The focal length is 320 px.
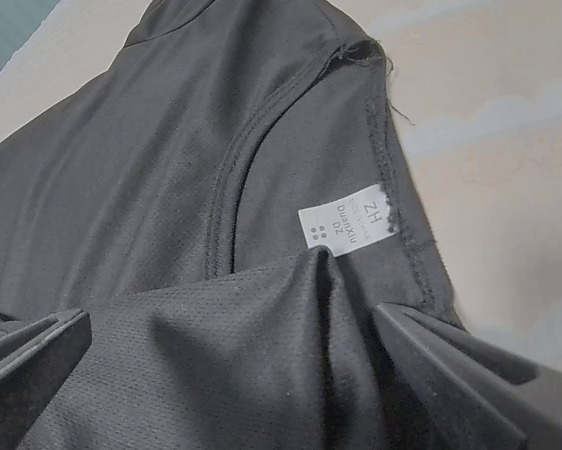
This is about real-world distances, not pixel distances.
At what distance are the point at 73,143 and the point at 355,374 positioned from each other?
0.831 feet

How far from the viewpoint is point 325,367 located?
9.2cm

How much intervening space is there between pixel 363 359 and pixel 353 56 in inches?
5.07

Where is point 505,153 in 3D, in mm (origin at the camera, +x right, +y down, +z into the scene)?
(83, -22, 105)

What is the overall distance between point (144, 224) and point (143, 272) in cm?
2.5

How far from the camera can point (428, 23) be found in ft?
0.451

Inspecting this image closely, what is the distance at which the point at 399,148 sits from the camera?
0.120m

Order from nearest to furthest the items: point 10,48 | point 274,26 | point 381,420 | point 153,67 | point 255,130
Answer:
point 381,420
point 255,130
point 274,26
point 153,67
point 10,48

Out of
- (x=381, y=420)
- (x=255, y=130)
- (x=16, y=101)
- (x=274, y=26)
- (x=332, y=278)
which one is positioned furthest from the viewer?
(x=16, y=101)

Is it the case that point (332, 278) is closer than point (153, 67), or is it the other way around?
point (332, 278)

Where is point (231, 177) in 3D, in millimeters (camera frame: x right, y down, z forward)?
(-22, -21, 142)

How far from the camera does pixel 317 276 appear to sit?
102 mm

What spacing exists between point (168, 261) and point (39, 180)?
182 mm

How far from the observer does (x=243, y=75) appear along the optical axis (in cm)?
16.4

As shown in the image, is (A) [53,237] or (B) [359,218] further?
(A) [53,237]

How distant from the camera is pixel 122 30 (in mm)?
321

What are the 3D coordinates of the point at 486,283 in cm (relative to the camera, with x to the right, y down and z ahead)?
(6.4, 2.0, 9.4)

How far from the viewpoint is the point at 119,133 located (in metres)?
0.193

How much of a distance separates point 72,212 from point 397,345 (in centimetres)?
19.3

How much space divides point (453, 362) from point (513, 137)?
0.085 meters

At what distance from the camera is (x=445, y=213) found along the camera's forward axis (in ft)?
0.352

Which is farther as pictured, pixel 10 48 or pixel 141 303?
pixel 10 48

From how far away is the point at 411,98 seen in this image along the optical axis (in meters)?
0.128
